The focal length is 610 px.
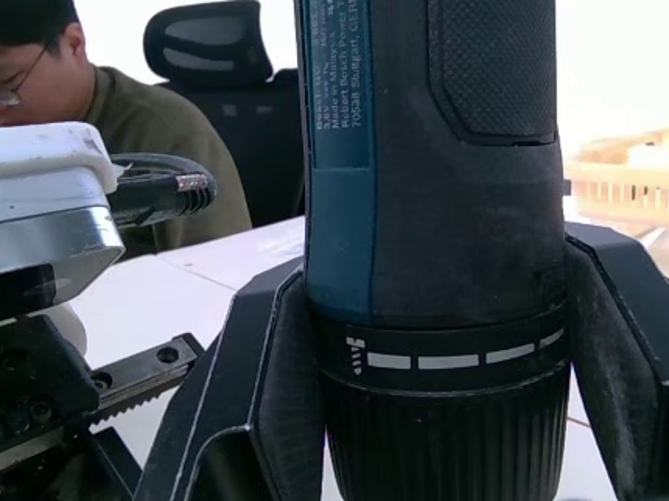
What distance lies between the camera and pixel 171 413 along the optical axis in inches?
2.66

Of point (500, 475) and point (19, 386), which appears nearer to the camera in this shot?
point (500, 475)

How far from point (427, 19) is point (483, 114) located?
13 mm

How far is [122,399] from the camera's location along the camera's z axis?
0.145m

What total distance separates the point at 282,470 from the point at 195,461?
0.011 metres

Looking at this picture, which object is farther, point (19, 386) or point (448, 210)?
point (19, 386)

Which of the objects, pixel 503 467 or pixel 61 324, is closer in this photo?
pixel 503 467

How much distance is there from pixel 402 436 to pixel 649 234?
1.544 feet

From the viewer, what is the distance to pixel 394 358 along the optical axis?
0.259ft

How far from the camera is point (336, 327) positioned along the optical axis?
83 mm

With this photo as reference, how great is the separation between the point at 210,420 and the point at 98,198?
6.2cm

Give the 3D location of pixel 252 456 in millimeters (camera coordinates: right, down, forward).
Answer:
(-8, 21, 63)

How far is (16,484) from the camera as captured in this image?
134 millimetres

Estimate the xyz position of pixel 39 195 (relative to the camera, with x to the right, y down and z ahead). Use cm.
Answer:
(-5.0, -0.9, 10.6)

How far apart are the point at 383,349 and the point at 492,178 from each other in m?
0.026

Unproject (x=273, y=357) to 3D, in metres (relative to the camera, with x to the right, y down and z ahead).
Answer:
(-0.007, 0.013, 0.073)

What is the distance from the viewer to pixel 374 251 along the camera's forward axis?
0.077 m

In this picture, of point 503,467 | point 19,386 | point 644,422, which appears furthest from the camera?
point 19,386

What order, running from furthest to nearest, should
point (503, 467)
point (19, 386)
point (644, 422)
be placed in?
point (19, 386) → point (503, 467) → point (644, 422)

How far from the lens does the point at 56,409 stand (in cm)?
13.0

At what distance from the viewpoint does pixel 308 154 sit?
0.087 m

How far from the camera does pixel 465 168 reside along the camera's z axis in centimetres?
7.3
